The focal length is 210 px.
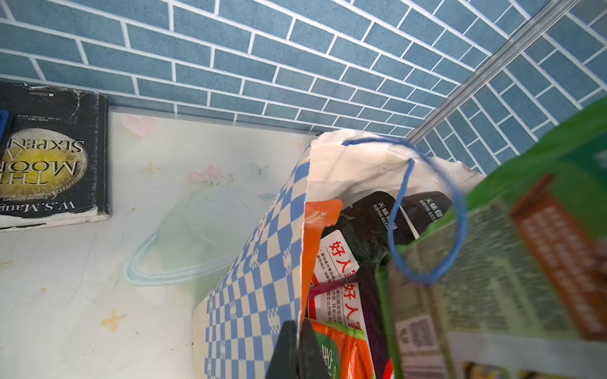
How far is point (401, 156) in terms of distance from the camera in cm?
17.4

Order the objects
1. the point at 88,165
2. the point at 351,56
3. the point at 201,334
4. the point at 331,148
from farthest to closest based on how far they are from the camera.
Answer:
the point at 351,56 → the point at 88,165 → the point at 201,334 → the point at 331,148

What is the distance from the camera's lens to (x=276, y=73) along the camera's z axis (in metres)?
0.432

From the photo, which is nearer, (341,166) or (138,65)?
(341,166)

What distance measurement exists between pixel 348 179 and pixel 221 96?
0.378 m

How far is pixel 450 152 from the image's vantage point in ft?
2.261

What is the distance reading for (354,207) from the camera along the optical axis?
202 mm

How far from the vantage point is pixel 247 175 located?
0.433 meters

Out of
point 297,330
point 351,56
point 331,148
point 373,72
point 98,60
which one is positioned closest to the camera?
point 297,330

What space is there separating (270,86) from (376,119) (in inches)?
14.11

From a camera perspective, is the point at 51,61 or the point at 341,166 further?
the point at 51,61

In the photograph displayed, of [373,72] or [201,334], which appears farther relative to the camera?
[373,72]

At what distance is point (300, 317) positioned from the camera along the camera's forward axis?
82 mm

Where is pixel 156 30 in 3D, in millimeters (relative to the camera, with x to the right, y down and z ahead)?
(-214, -247, 324)

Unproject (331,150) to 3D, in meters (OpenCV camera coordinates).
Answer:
(0.025, -0.035, 0.153)

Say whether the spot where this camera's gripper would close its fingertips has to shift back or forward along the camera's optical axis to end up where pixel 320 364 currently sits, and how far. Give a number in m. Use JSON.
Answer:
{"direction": "back", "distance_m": 0.028}

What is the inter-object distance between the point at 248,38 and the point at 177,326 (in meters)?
0.431

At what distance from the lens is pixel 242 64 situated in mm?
399

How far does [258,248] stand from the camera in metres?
0.124

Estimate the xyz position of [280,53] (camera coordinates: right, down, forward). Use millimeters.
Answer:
(-31, -265, 400)

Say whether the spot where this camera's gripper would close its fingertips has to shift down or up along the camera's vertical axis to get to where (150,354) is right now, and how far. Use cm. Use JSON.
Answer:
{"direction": "down", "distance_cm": 12.2}

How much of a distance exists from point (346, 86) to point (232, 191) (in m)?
0.360

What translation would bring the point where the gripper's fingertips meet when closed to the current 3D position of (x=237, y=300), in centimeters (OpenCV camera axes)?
(-4.0, 1.1, 4.8)

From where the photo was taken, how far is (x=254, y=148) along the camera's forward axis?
0.474 metres

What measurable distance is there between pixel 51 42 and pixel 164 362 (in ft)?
1.455

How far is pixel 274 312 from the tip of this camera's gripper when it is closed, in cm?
1.1

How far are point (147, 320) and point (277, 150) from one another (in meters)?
0.374
